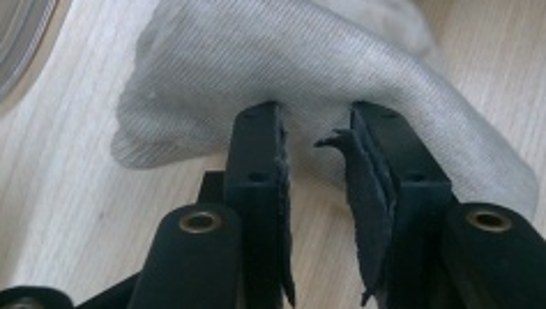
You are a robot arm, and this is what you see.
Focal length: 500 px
The estimated depth of the beige sock located at <300, 49> from the camera is 0.083 metres.
Point <388, 192> sits 0.077 metres from the camera.
A string stretched from point <337, 273> to the beige sock located at <300, 49> would measure 0.079 metres.
Depth-wise, point <24, 280> exceeds point <342, 51> by 0.060 metres.
Point <47, 127> appears at a camera distance of 0.149 metres.
The Euclidean distance from point <275, 44> to point <438, 8> measures 0.091 metres.
